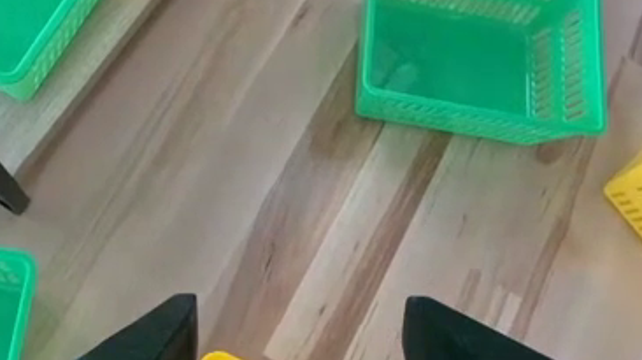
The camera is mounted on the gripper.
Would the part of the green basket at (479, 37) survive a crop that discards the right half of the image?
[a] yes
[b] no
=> [b]
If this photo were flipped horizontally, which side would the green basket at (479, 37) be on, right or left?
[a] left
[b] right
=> [a]
